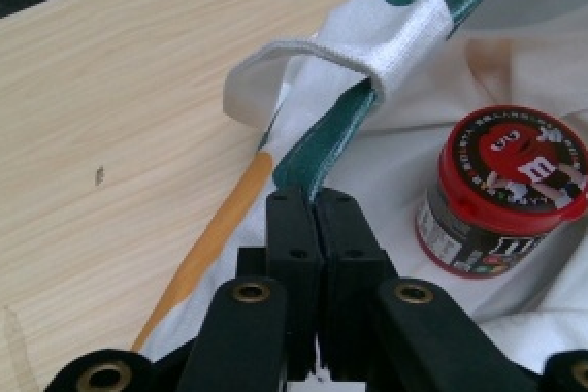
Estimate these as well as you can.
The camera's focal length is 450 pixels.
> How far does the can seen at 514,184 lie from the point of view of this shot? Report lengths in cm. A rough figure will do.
20
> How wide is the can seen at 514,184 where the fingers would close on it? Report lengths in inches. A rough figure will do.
4
